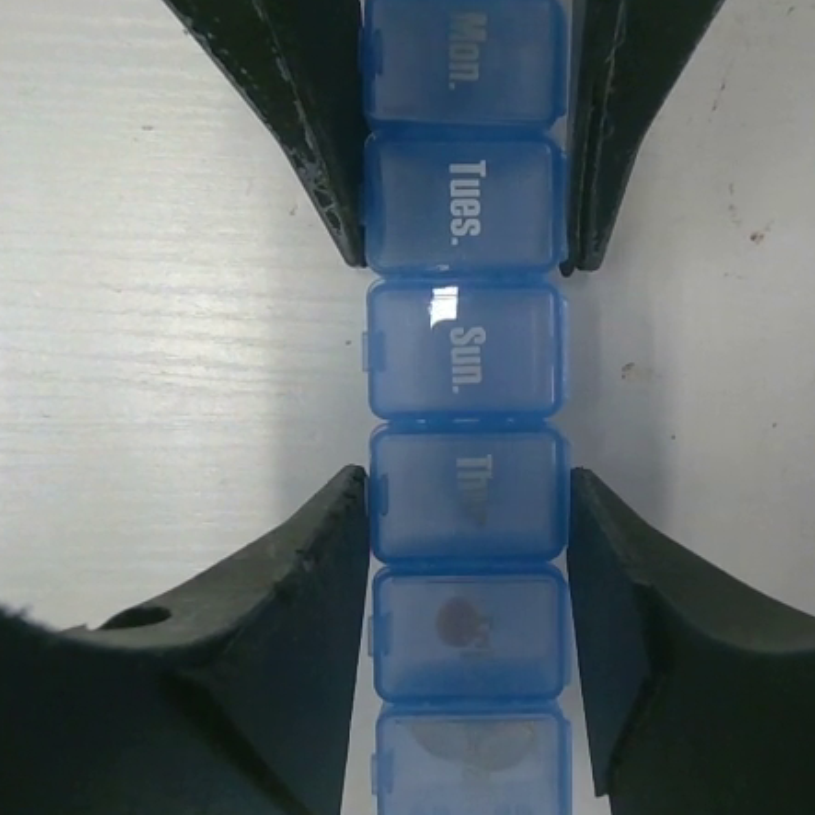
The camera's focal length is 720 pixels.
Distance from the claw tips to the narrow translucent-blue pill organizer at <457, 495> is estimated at 7 millimeters.
